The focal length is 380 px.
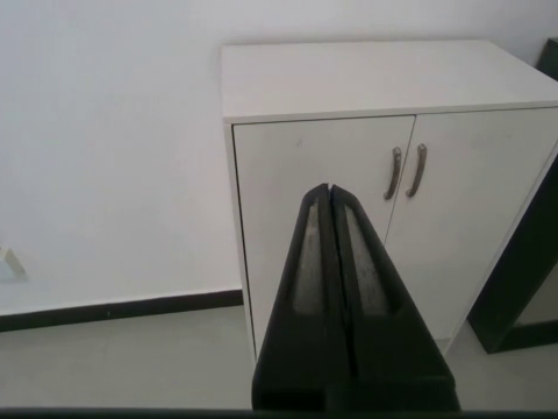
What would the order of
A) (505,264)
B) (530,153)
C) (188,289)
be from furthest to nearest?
(188,289) → (505,264) → (530,153)

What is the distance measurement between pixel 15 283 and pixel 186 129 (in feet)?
2.38

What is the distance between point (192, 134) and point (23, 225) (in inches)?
20.17

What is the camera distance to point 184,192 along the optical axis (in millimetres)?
996

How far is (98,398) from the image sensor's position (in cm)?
110.2

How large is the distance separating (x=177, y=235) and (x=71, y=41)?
0.54m

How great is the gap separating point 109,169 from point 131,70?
0.26 meters

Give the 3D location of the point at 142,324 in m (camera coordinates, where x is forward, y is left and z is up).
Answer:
(1.273, 0.451, -0.379)

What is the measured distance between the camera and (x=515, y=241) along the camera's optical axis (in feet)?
3.24

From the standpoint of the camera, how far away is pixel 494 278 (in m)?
1.09

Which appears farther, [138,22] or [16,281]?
[16,281]

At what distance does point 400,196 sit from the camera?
0.67 metres

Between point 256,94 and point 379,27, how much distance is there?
1.243 ft

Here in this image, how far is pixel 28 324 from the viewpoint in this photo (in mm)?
1250

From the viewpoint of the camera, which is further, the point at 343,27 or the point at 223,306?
the point at 223,306

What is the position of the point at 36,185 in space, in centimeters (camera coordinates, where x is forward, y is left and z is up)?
(93.0, 57.6, 5.7)

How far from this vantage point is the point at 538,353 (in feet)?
3.96

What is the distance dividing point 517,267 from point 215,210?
2.755ft

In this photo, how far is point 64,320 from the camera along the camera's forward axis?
4.127 ft

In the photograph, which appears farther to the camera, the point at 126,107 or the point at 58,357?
the point at 58,357

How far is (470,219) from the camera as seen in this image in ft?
2.43

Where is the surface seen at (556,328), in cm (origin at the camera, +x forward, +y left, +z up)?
(115.3, -88.7, -38.1)

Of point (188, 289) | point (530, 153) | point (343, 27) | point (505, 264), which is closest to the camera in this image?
point (530, 153)
